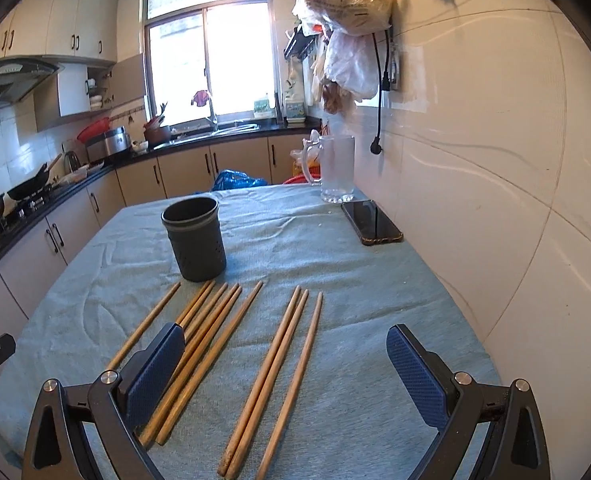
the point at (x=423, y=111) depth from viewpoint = 456 millimeters
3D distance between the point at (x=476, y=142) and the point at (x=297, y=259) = 386 millimeters
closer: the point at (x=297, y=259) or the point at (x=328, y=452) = the point at (x=328, y=452)
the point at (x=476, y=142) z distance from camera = 323 millimeters
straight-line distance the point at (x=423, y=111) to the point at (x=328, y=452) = 627 millimeters
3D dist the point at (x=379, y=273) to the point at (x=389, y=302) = 59 millimeters
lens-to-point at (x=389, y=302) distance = 286 millimeters
